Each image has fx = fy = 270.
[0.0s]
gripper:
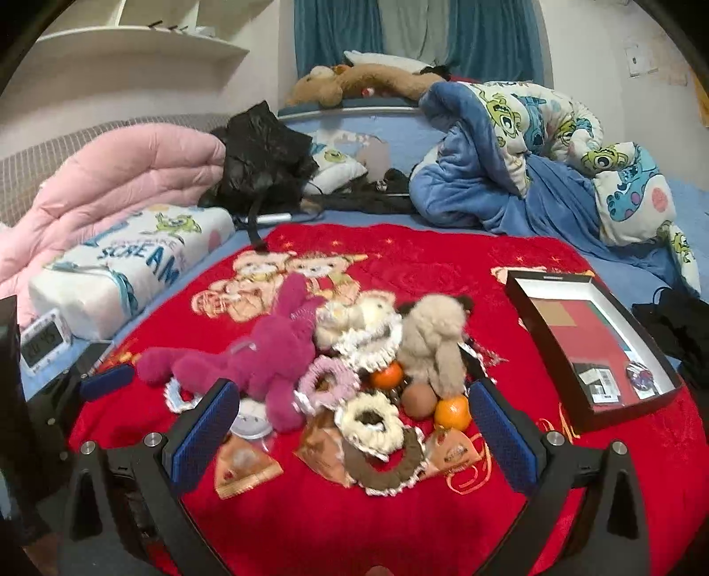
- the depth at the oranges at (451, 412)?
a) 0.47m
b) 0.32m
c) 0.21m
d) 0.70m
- c
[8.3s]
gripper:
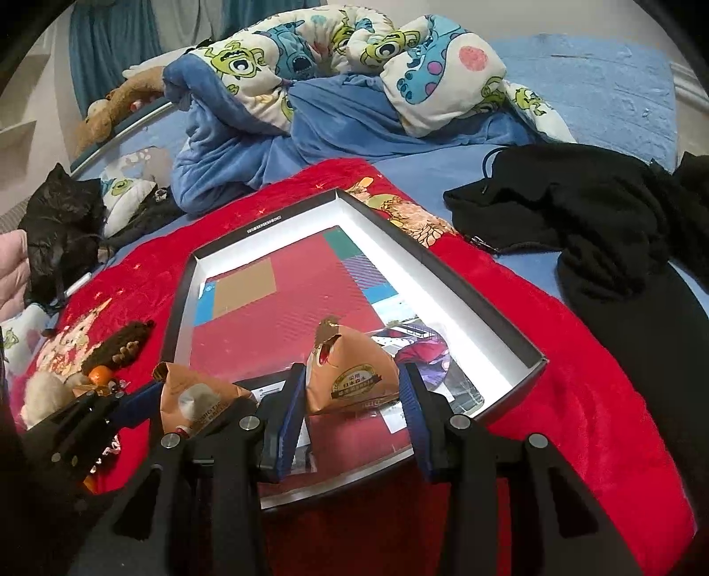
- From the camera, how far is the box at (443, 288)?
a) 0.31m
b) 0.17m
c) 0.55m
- b
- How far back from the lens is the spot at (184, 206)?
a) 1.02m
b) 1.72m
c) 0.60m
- c
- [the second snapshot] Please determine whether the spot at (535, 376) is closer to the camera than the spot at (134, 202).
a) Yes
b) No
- a
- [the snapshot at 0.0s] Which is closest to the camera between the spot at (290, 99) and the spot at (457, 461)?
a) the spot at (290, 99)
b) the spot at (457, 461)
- b
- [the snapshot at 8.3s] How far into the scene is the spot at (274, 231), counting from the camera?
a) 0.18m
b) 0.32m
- b
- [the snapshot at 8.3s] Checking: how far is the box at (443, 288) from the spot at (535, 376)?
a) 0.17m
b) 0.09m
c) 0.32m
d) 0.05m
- b
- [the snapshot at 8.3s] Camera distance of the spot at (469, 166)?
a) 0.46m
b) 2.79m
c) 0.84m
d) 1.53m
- a
